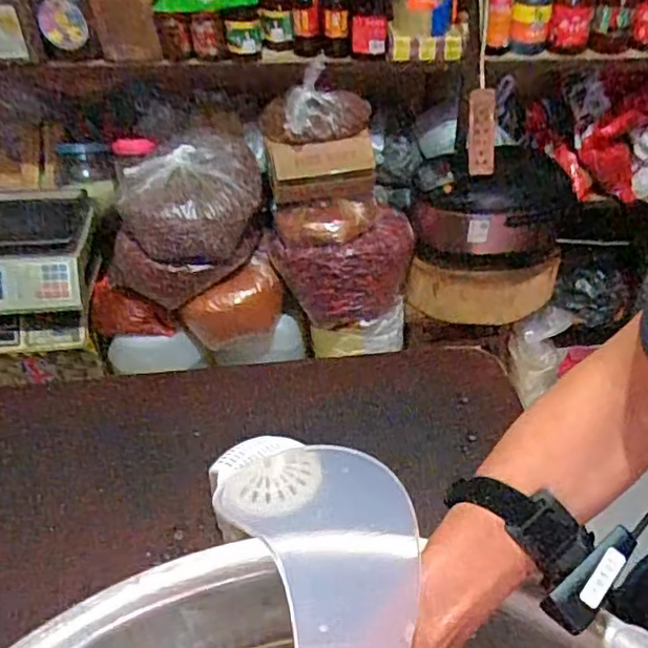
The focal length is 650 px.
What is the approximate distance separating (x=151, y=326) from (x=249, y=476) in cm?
90.5

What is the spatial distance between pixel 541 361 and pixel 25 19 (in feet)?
4.22

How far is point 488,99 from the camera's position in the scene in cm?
127.8

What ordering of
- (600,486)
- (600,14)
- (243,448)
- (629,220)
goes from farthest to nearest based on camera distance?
1. (629,220)
2. (600,14)
3. (243,448)
4. (600,486)

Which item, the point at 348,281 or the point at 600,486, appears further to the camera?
the point at 348,281

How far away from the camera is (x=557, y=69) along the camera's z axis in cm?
147.2

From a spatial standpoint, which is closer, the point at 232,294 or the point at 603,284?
the point at 232,294

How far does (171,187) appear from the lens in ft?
4.44

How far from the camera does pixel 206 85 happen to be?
1.53 meters

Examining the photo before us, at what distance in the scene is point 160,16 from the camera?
1.39 meters

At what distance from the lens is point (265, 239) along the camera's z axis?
55.95 inches

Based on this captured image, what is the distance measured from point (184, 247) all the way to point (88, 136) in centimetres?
48.9

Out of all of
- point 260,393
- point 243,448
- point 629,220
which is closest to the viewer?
point 243,448

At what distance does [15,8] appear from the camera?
137.0 centimetres

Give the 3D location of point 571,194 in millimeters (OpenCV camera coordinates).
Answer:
(617, -312, 1610)

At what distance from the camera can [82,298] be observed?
1.41 m

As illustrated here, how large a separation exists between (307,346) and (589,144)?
2.745ft

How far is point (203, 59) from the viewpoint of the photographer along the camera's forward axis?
1.45 m

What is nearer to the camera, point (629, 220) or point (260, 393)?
point (260, 393)

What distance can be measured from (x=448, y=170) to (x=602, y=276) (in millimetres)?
643

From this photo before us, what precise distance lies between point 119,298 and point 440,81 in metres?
0.84

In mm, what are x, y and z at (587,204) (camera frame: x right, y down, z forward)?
(666, -293, 1629)

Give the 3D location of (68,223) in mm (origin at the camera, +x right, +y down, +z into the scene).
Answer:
(-583, -220, 1594)
